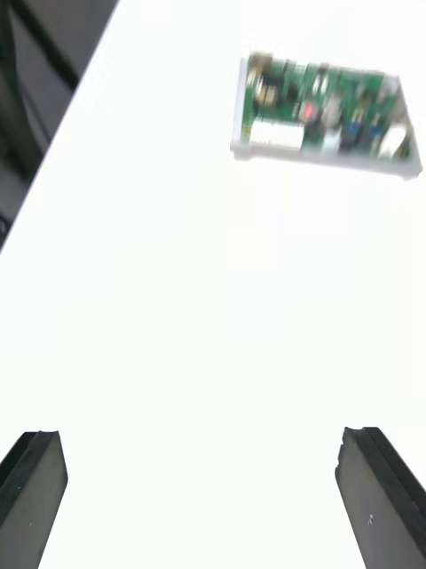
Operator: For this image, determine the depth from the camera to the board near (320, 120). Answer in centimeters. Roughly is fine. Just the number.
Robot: 36
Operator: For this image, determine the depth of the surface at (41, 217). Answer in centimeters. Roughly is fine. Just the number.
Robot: 47
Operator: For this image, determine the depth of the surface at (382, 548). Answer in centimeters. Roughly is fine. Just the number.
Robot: 9
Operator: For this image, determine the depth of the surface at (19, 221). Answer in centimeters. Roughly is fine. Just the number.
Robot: 46
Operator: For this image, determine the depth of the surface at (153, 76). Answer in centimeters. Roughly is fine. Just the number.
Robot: 62
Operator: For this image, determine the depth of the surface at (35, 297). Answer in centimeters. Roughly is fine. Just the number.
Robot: 42
